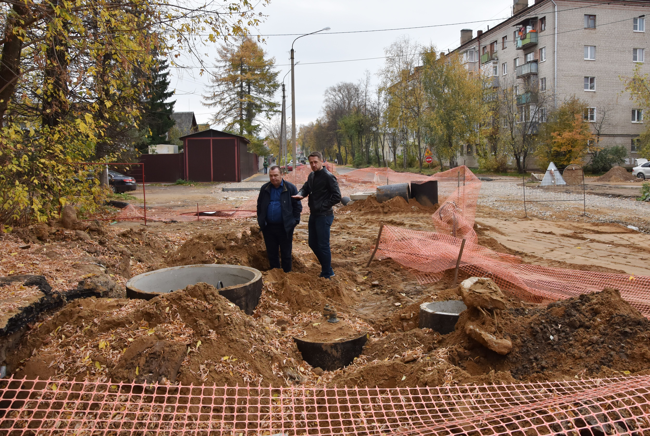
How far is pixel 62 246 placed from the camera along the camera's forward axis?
6.23 m

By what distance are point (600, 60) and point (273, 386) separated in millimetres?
43151

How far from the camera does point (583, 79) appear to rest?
120 ft

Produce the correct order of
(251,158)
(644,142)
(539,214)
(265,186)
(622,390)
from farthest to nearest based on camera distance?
(251,158), (644,142), (539,214), (265,186), (622,390)

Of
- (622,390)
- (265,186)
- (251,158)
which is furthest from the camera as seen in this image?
(251,158)

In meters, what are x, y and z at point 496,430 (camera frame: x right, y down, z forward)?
(0.92, 1.14, 2.39)

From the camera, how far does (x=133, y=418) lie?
2.69 meters

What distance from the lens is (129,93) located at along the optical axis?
10250 mm

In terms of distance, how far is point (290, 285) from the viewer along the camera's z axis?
5.48m

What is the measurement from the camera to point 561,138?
32500 millimetres

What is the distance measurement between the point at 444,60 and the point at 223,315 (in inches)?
1587

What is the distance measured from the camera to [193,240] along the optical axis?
705 centimetres

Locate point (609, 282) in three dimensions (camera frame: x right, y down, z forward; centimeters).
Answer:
(361, 82, 564)

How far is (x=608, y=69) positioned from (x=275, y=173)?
1614 inches

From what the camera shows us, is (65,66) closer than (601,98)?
Yes

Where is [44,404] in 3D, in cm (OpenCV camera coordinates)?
(-183, 121, 289)

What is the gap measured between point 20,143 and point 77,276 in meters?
3.85

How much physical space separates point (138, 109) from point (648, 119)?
34.7 metres

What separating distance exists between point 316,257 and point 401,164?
5127 centimetres

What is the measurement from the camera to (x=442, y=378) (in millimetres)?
3070

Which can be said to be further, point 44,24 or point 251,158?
point 251,158

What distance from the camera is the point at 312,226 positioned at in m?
6.38

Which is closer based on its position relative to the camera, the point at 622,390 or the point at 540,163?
the point at 622,390
